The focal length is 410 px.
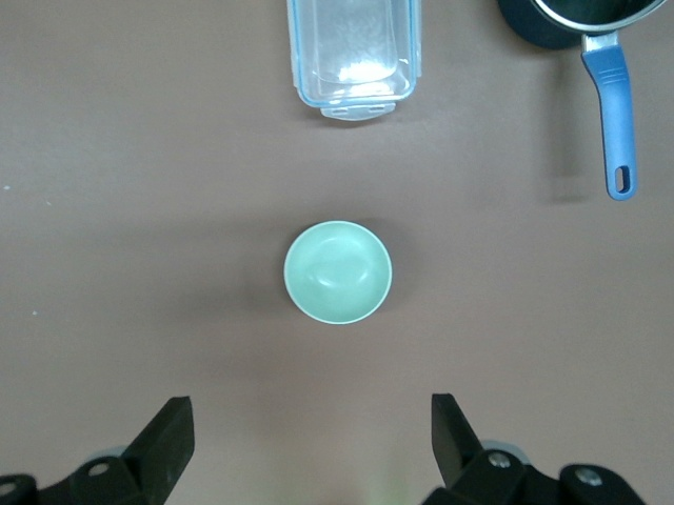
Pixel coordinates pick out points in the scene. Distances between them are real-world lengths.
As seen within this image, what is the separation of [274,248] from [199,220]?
0.356 ft

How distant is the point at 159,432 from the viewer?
0.402 feet

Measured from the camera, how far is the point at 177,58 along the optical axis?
507 mm

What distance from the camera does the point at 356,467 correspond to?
630 millimetres

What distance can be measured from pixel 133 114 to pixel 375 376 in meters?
0.487

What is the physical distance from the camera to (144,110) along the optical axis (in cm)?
52.3

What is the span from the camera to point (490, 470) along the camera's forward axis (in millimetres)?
100

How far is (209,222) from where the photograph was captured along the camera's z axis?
0.554 meters

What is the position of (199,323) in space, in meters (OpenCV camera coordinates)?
(-0.202, 0.100, 0.587)

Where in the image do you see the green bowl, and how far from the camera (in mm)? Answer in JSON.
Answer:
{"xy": [338, 274], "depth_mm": 558}

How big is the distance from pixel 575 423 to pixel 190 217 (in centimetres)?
63.0

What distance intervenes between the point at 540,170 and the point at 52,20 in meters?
0.643

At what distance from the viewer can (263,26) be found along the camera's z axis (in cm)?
49.5

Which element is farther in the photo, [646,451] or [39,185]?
[646,451]

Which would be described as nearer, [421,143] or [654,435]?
[421,143]

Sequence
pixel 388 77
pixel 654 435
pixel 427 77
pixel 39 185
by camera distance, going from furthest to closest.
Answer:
pixel 654 435 → pixel 39 185 → pixel 427 77 → pixel 388 77

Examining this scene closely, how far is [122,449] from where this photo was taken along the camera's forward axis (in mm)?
639

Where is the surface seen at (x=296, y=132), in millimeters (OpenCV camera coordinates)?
(-55, -157, 523)
